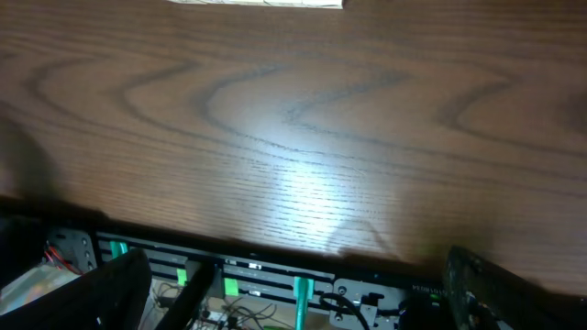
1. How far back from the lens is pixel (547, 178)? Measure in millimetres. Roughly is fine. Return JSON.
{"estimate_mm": 258}
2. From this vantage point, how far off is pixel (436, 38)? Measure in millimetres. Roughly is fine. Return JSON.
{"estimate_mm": 239}
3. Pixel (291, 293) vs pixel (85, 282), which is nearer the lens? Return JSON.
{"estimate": "pixel (85, 282)"}
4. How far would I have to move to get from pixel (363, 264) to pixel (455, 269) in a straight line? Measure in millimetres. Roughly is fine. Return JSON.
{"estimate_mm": 253}
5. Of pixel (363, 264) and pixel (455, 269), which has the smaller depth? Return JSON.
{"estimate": "pixel (455, 269)"}
